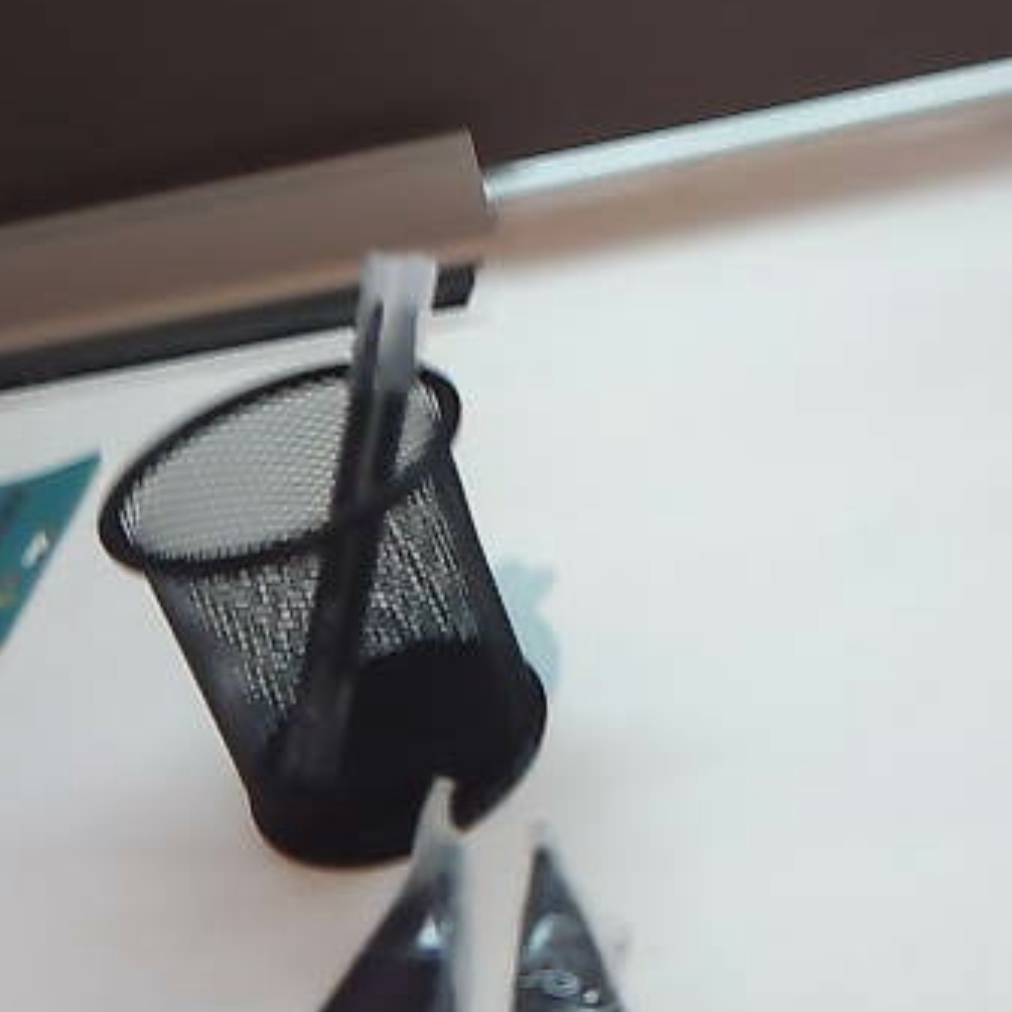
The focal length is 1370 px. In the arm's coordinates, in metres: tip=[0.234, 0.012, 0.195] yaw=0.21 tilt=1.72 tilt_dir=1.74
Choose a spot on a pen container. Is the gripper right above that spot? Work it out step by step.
Pen container: pixel (222, 515)
Spot straight below the gripper: below the image
Offset right in the image ≈ -0.128 m
Offset up in the image ≈ 0.248 m
Image right, in the arm's axes = (cos(yaw), sin(yaw)) = (cos(0.21), sin(0.21)) = (0.978, 0.208)
Image up, in the arm's axes = (-sin(yaw), cos(yaw)) = (-0.208, 0.978)
Move = offset right × image right + offset up × image up = -0.128 × (0.978, 0.208) + 0.248 × (-0.208, 0.978) = (-0.177, 0.216) m
Target = tip + move = (0.234, 0.012) + (-0.177, 0.216) = (0.057, 0.228) m
Distance to move = √((-0.177)² + 0.216²) = 0.279 m
Lined up (within 0.02 m)? 0.279 ≥ 0.02, so no
